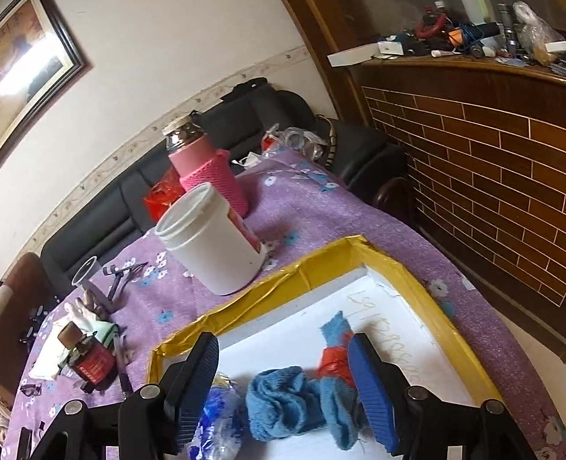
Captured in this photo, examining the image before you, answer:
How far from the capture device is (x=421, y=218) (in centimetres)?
109.8

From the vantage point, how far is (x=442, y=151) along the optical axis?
2.473 feet

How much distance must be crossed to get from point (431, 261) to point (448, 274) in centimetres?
2.2

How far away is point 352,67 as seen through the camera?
3.311 feet

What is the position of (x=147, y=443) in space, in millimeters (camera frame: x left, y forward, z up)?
(34, 46, -51)

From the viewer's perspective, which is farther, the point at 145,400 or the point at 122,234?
the point at 122,234

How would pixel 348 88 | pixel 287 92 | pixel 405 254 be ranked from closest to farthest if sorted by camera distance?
pixel 405 254
pixel 348 88
pixel 287 92

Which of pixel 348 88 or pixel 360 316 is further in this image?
pixel 348 88

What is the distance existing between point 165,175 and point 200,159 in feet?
3.199

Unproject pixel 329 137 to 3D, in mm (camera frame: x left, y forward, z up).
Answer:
(-203, 1173, 413)

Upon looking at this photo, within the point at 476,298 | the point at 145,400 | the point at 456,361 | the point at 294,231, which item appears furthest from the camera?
the point at 294,231

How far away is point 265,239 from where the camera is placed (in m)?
0.364

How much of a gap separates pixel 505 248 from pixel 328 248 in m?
0.778

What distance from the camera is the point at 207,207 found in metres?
0.266

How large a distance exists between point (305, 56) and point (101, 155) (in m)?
1.370

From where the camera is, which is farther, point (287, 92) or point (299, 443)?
point (287, 92)

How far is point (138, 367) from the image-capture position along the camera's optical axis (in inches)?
10.79

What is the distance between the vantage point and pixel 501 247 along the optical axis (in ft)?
2.191

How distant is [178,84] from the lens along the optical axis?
4.473 ft

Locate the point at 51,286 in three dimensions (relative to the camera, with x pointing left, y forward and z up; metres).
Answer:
(1.525, 1.315, -0.308)

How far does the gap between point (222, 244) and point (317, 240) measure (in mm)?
101

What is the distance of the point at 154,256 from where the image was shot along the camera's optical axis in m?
0.494

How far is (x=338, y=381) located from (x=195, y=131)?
37.3 cm
